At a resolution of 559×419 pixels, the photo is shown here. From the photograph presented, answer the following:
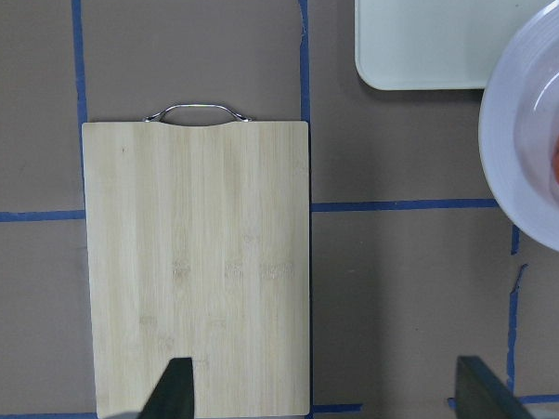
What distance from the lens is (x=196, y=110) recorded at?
471mm

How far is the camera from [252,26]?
46.5cm

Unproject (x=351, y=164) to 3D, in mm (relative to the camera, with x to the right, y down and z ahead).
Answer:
(80, -50, 480)

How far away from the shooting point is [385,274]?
0.491 m

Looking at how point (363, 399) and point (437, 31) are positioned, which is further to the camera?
point (363, 399)

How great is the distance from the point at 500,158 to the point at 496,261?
0.141m

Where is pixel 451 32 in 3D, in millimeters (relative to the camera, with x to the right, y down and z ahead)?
(187, -192, 465)

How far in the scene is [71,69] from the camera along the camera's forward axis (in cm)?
46.5

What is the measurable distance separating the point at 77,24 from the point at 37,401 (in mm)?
425

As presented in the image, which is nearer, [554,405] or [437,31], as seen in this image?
[437,31]

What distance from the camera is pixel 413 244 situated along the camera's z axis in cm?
48.8

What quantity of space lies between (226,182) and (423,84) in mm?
240

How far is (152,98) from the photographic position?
470 mm

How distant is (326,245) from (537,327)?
0.264 metres

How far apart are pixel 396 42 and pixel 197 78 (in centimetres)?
21.9

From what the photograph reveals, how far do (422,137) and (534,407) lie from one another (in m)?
0.348

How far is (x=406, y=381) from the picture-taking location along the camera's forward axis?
0.502 m

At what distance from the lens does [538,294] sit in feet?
1.606

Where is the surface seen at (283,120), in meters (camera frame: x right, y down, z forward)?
(0.005, -0.098, 0.474)

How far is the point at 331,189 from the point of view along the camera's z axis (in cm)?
48.2
